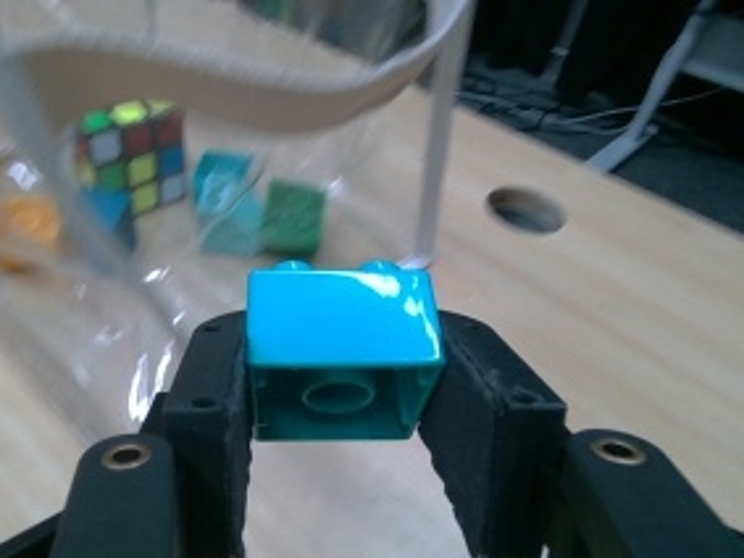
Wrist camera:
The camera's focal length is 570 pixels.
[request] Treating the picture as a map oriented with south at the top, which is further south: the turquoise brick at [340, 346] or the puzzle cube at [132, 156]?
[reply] the puzzle cube
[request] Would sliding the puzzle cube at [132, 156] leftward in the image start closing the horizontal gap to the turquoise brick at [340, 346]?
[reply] no
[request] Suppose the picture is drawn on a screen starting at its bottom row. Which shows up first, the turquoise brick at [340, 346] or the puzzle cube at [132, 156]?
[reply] the turquoise brick
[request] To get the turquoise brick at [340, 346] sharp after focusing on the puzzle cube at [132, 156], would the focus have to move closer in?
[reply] yes
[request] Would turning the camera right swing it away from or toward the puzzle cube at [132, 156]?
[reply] away from
